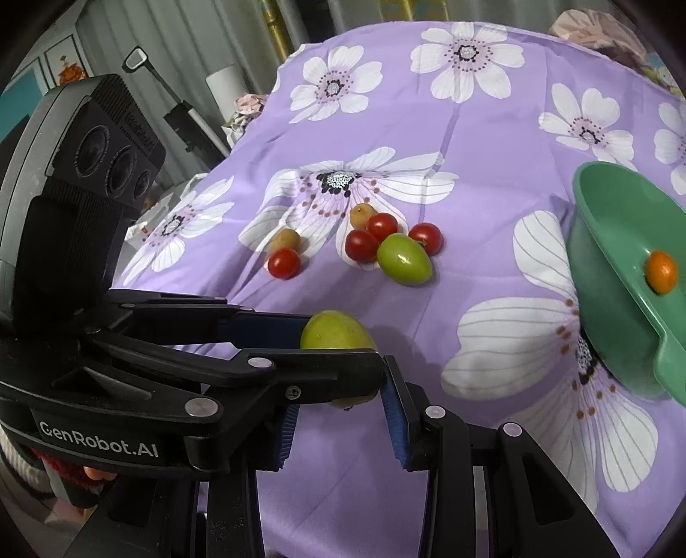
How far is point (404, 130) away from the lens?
369 millimetres

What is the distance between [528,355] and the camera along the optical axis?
125 mm

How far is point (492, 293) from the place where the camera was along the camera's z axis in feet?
0.54

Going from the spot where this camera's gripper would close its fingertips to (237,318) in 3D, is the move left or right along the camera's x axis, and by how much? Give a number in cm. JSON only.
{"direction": "left", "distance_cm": 5.1}

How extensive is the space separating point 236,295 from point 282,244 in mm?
65

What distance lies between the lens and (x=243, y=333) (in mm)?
122

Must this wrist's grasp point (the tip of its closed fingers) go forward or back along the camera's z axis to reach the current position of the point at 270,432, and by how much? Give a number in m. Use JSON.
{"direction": "back", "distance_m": 0.062}

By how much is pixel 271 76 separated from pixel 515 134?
1.16 meters

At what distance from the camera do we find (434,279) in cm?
19.3

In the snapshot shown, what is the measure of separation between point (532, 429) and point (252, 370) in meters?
0.13

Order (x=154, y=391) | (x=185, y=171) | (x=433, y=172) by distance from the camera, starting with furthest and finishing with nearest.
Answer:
(x=185, y=171) > (x=433, y=172) > (x=154, y=391)

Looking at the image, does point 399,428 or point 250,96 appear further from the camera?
point 250,96

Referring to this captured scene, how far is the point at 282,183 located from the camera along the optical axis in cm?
28.4

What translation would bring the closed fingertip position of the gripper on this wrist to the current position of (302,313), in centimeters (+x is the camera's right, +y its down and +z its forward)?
(-3.3, -2.2, 7.8)

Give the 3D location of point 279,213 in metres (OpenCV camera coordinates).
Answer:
(-0.067, -0.088, 0.271)

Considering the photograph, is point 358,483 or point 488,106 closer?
point 358,483

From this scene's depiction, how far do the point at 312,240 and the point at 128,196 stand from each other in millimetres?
185

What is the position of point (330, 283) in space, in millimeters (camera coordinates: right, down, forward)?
(-10, -10, 220)

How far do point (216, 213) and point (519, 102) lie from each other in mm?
596

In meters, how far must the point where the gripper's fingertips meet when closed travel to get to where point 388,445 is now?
0.05

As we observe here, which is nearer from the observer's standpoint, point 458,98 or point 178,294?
point 178,294

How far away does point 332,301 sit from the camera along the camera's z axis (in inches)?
8.16

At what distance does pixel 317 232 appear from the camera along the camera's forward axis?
262 millimetres

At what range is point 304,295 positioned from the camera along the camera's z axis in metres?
0.22

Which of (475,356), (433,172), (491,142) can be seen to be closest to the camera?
(475,356)

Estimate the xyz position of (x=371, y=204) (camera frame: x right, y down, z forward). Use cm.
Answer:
(2.9, -9.0, 25.3)

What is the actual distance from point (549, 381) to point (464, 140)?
1.157 ft
